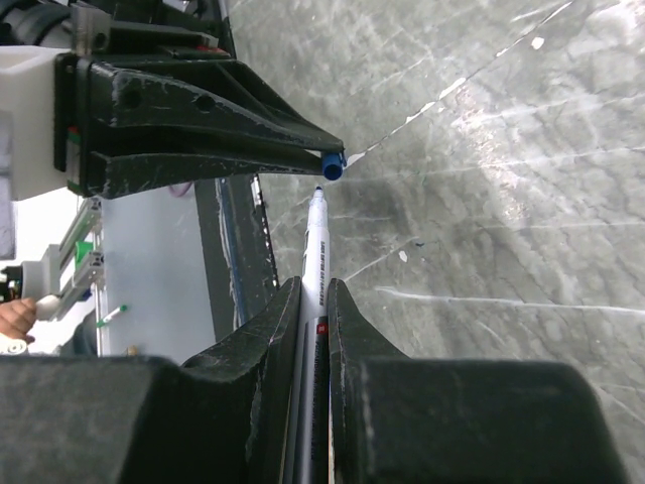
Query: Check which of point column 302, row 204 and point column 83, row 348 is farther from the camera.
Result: point column 83, row 348
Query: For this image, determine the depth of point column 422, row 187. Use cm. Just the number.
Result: 25.6
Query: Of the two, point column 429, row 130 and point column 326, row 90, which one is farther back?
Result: point column 326, row 90
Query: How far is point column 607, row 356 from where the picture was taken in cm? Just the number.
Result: 17.9
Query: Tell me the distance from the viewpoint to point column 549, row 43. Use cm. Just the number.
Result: 20.6
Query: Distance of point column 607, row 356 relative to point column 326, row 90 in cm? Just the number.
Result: 26.8
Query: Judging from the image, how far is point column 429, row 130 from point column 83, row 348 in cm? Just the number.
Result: 91.3
